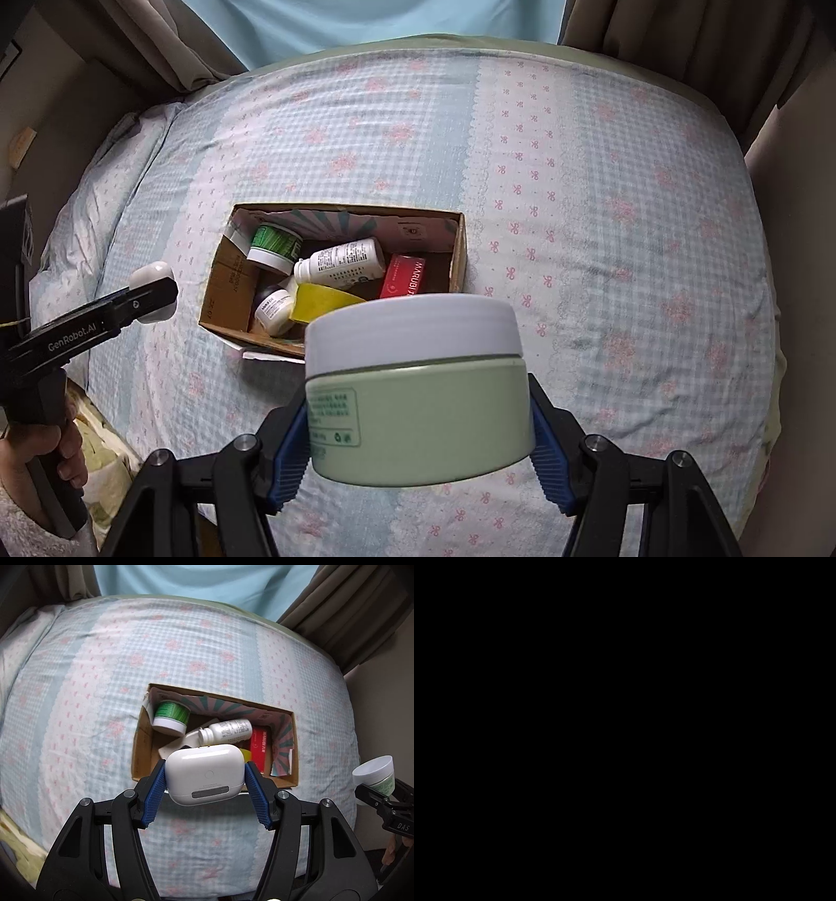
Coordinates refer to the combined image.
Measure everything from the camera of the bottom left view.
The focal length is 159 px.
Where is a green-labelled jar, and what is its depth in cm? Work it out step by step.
Location: (171, 717)
Opposite edges: (154, 714), (187, 722)
Size in the image = sqrt((187 - 154)**2 + (722 - 714)**2) = 34 px
Physical size ~ 6.9 cm
Distance from the camera = focal length * physical size / size in the image = 159 * 6.9 / 34 = 32.3 cm
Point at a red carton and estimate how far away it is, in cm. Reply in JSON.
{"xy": [261, 745], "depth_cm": 35.3}
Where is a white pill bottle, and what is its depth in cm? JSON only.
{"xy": [227, 730], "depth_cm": 31.7}
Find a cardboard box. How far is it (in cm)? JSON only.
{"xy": [144, 745], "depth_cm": 28.5}
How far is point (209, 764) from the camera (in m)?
0.10
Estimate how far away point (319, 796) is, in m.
0.38
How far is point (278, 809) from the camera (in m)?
0.07
